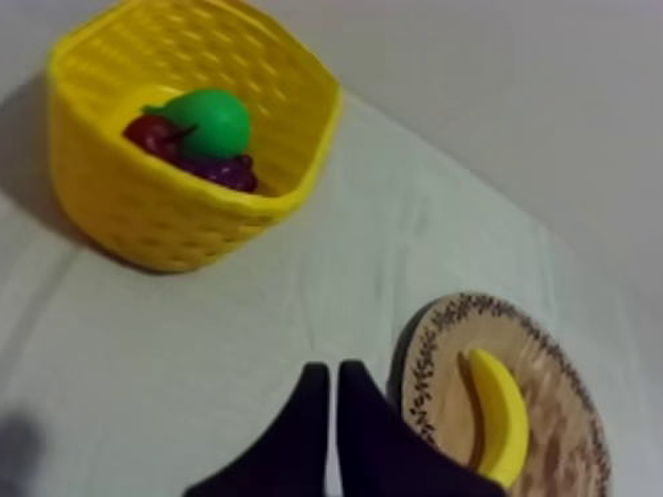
the spot at x=361, y=56 vs the spot at x=7, y=107 nearer camera	The spot at x=7, y=107.
the spot at x=500, y=399 distance from the spot at x=88, y=434	343 millimetres.
the spot at x=88, y=434 distance from lens	267 millimetres.
the spot at x=229, y=90 distance from lens	459 millimetres.
depth reading for the spot at x=526, y=53	617 millimetres.
